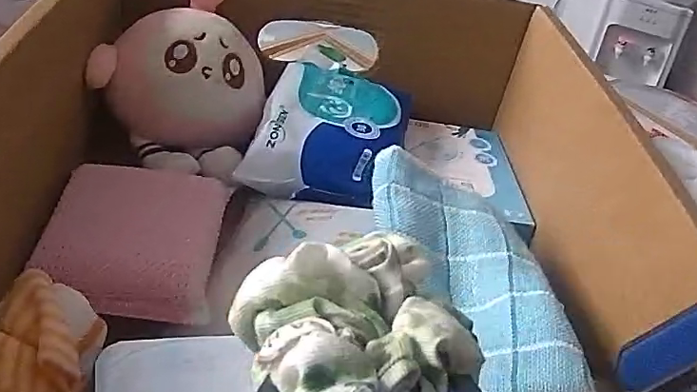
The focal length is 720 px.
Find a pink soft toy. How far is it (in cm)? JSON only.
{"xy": [183, 80], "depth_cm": 39.4}
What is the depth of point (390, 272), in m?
0.19
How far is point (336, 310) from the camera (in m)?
0.17
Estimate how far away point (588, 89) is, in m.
0.36
